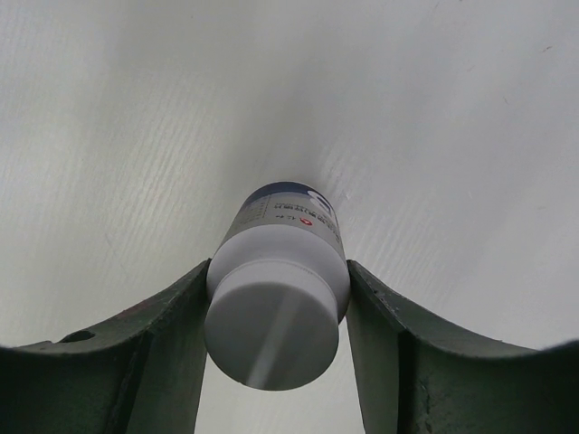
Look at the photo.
Prompt: Give the lateral move that would center the gripper on the cap.
Response: About 1 millimetre left.

Prompt: What's the straight-line gap from fingertip to the white pill bottle?
Response: Distance is 55 millimetres.

